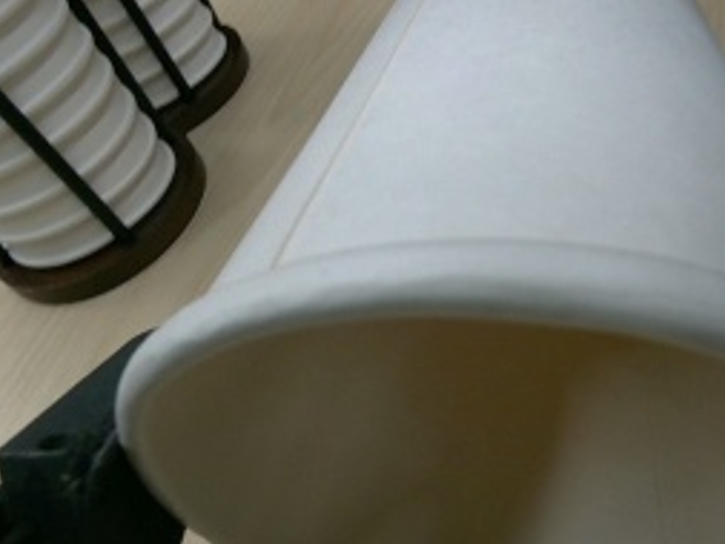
### What is the depth value of point 242,136 in centimetres? A rough figure will do.
33

### What is the depth value of point 190,296 in centimetres? A rough figure will do.
26

### What is the depth value of point 104,147 in centimetres? A rough figure will do.
26

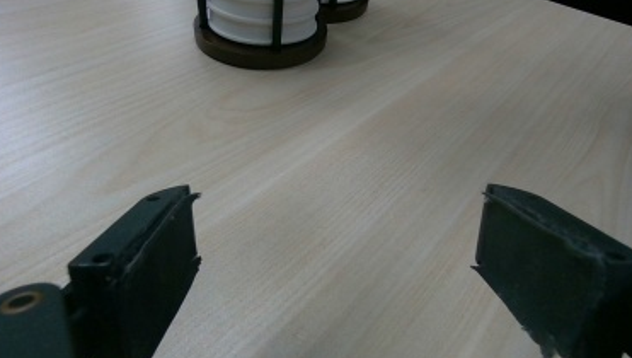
### What is the depth value of point 174,26 in centimetres? A rough figure will do.
30

### What is the depth value of point 505,277 in centimetres? A rough figure will do.
9

### What is the depth value of point 263,270 in centimetres? A rough figure will do.
16

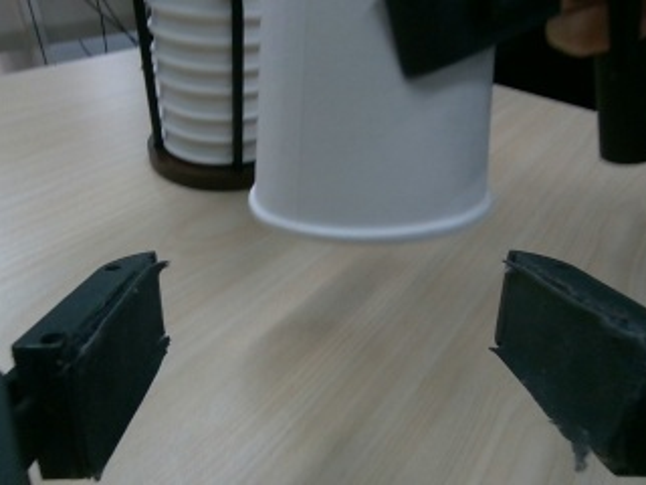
### What is the depth value of point 285,393 in centimetres? A rough figure will do.
18

### What is the depth value of point 463,296 in centimetres? A rough figure will do.
23

### What is the depth value of point 412,231 in centimetres? A rough figure will do.
13

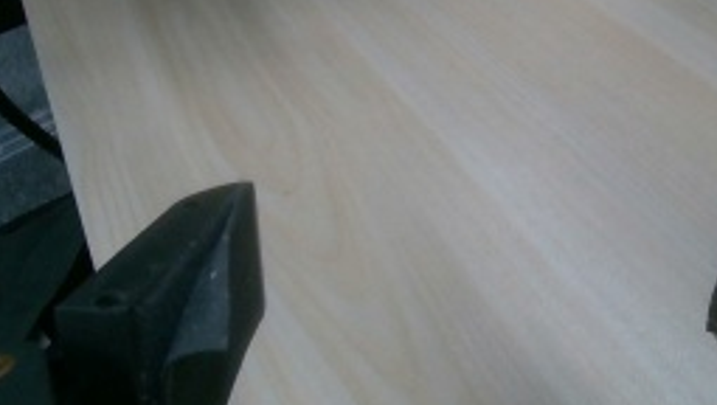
### What is the depth value of point 186,161 in centimetres? A rough figure will do.
21

### What is the depth value of point 673,344 in centimetres? A rough figure will do.
14

### What is the depth value of point 667,229 in centimetres? A rough figure will do.
15

